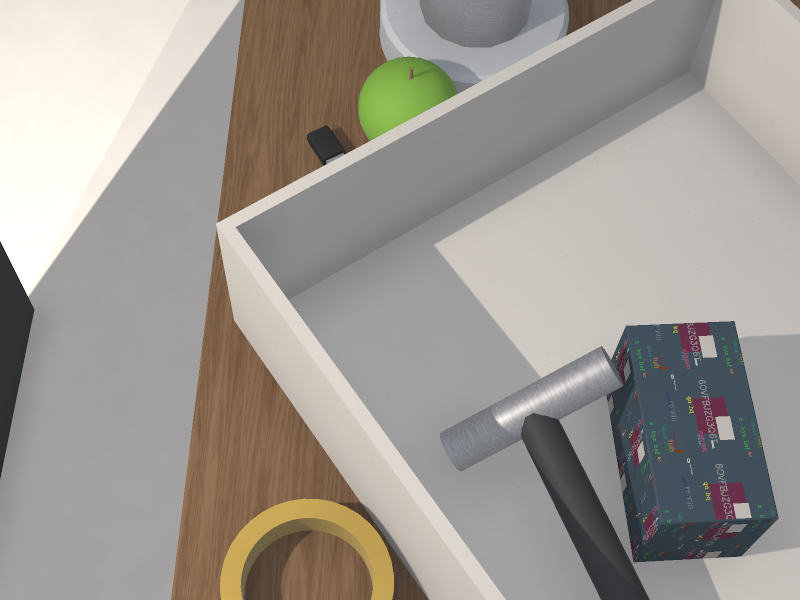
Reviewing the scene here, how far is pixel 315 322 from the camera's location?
78.8 cm

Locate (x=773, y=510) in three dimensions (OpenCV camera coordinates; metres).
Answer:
(0.206, 0.116, 0.658)

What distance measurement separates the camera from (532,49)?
2.836ft

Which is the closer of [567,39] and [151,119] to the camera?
[567,39]

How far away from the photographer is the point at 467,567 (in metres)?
0.594

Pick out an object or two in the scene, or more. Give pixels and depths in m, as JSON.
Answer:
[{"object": "hammer", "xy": [557, 461], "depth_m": 0.687}]

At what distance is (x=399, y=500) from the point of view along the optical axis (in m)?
0.639

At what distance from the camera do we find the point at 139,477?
1487mm

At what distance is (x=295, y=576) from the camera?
71.0 cm

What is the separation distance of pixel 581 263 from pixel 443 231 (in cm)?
9.7

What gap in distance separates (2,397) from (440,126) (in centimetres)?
92.9

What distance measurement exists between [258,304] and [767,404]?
335 millimetres

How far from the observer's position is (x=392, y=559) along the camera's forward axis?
2.352 ft

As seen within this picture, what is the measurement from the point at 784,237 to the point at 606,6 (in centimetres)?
23.7

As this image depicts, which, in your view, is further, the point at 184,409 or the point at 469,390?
the point at 184,409

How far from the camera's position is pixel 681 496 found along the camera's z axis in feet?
2.167

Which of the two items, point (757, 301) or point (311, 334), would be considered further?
point (757, 301)

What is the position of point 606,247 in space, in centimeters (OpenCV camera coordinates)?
(14.3, -3.6, 82.4)
